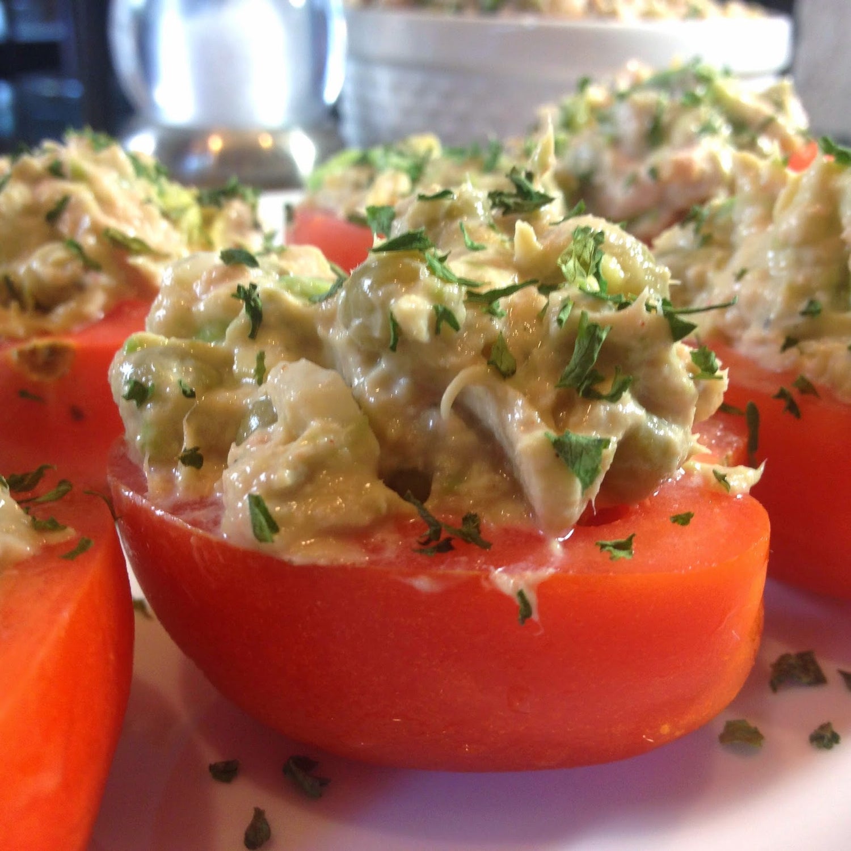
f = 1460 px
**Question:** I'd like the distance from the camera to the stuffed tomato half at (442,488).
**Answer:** Roughly 5.4 in.

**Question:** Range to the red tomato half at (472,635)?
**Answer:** Roughly 5.3 in.

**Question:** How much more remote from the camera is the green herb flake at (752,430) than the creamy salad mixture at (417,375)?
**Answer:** Roughly 1.1 in.

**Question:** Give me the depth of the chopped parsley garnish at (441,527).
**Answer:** Roughly 5.3 in.

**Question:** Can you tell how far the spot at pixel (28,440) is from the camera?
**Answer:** Roughly 7.2 in.

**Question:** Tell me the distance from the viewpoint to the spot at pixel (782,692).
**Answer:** Roughly 6.2 in.

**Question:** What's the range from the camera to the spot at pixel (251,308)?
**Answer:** Roughly 5.7 in.

